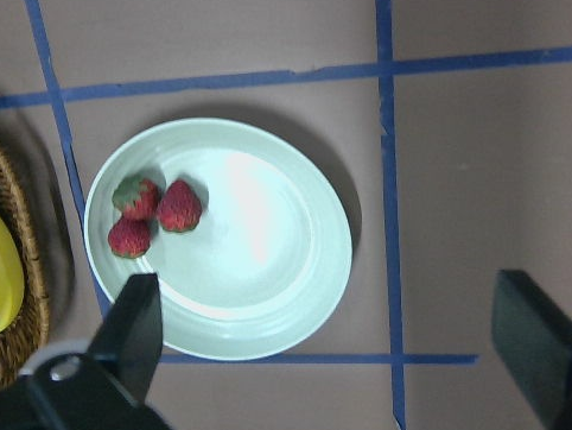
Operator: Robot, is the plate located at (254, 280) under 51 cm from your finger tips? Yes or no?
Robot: Yes.
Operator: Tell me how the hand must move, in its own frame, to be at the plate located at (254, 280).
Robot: Left 4.2 cm; down 11.6 cm; forward 25.1 cm.
